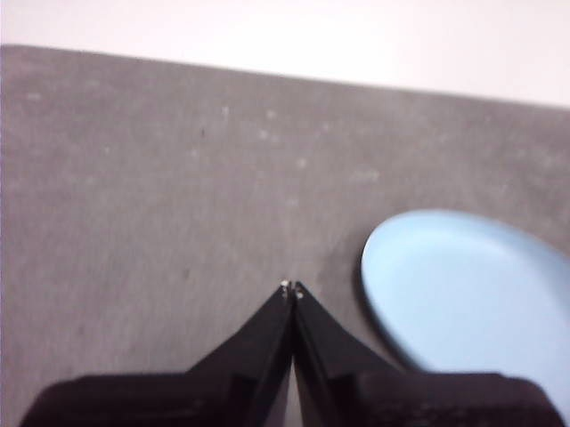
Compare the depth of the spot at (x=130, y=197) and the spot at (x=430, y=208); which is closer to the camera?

spot at (x=130, y=197)

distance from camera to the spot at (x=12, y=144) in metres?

0.41

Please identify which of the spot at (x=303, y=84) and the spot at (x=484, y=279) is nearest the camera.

spot at (x=484, y=279)

